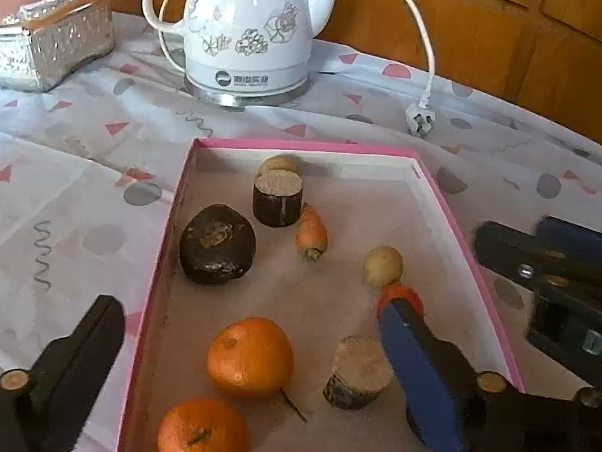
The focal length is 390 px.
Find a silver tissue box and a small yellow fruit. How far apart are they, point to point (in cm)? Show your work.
Silver tissue box: pixel (40, 43), depth ≈ 41.3 cm
Small yellow fruit: pixel (383, 264), depth ≈ 22.1 cm
Difference in the image plane ≈ 41.3 cm
Depth difference = 41.3 - 22.1 = 19.2 cm
Distance = √(difference in the image plane² + depth difference²) = √(41.3² + 19.2²) = 45.5 cm
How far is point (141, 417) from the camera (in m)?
0.152
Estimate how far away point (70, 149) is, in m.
0.341
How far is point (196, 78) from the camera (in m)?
0.422
